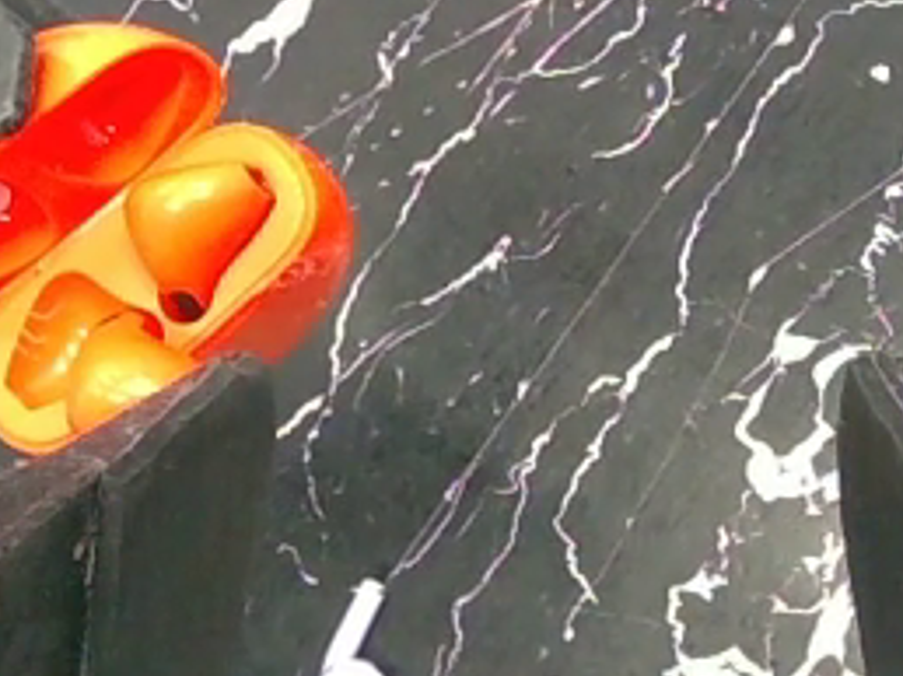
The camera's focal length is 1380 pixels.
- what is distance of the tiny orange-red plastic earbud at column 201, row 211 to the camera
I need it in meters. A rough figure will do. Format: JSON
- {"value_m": 0.16}
